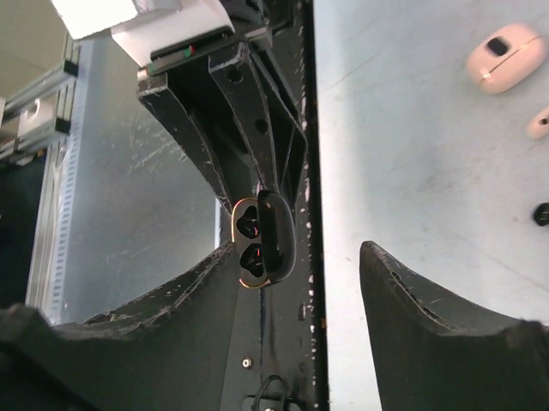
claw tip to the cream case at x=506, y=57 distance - 9.8 inches
